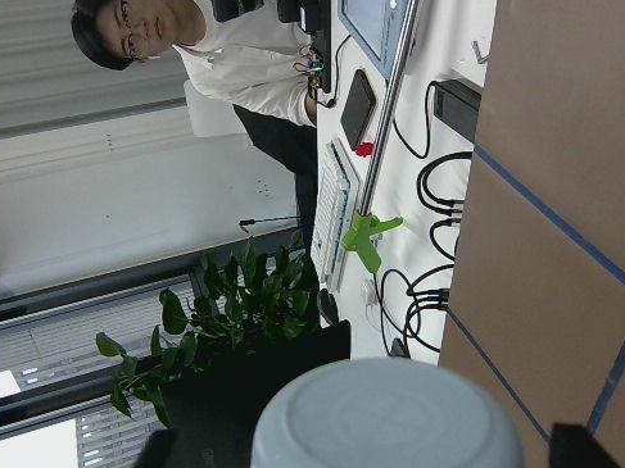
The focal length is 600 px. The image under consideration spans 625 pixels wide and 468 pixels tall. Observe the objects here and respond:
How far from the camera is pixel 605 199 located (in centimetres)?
45.7

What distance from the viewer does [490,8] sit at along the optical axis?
0.644m

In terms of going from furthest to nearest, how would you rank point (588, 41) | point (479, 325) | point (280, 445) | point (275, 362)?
1. point (275, 362)
2. point (479, 325)
3. point (588, 41)
4. point (280, 445)

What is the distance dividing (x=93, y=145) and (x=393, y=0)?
9.771ft

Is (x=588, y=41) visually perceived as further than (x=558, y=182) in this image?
No

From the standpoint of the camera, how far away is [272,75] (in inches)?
61.80

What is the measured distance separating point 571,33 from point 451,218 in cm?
34.2

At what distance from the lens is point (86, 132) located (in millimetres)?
3377

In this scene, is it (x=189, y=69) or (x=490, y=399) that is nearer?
(x=490, y=399)

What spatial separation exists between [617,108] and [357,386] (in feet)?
1.243

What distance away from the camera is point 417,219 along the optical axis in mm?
945

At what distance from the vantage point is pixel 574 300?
0.522 m

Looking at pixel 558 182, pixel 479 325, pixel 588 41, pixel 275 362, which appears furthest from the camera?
pixel 275 362

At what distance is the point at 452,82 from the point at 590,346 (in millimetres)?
365

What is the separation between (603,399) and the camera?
515 millimetres

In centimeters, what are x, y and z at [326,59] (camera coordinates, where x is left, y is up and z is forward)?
(-2.7, 33.6, 114.4)

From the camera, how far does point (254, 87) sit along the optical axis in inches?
63.21

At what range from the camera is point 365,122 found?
1039 mm

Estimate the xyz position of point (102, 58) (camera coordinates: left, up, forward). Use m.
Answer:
(0.463, 0.388, 1.314)

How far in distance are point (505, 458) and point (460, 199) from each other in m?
0.655

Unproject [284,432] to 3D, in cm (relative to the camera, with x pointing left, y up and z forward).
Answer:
(0.6, -3.9, 11.8)

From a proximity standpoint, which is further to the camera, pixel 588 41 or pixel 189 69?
pixel 189 69

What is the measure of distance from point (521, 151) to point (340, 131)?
0.673 m
